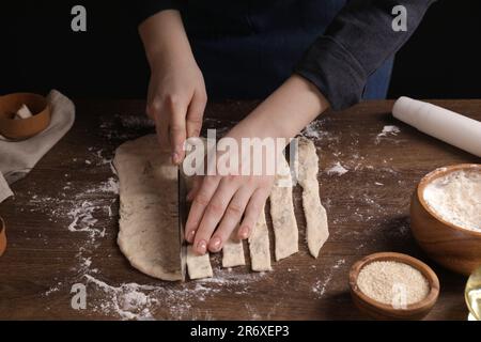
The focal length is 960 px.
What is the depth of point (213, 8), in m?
1.504
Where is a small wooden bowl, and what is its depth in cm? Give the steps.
Pixel: (388, 309)
Edges: (350, 285), (438, 294)
Span in pixels = sqrt((438 - 350)^2 + (294 - 285)^2) = 88 px
Actual span: about 10.4 cm
Depth = focal length * actual span / span in pixels = 960 * 10.4 / 88 = 113.5 cm
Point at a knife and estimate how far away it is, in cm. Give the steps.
Pixel: (182, 217)
Edges: (181, 166), (183, 279)
Span in pixels = sqrt((183 - 181)^2 + (279 - 166)^2) = 113 px
Actual span: about 15.6 cm
Depth = focal length * actual span / span in pixels = 960 * 15.6 / 113 = 132.5 cm
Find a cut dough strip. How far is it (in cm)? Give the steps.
Pixel: (311, 197)
Edges: (305, 138), (317, 255)
Span in pixels = sqrt((317 - 305)^2 + (255 - 138)^2) = 118 px
Actual span: about 16.4 cm
Depth = focal length * actual span / span in pixels = 960 * 16.4 / 118 = 133.4 cm
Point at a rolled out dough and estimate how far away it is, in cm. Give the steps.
Pixel: (149, 208)
Edges: (139, 139), (158, 278)
Span in pixels = sqrt((158 - 139)^2 + (278 - 139)^2) = 140 px
Actual span: about 19.4 cm
Depth = focal length * actual span / span in pixels = 960 * 19.4 / 140 = 133.0 cm
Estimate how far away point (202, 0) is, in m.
1.508
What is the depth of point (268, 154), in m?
1.333
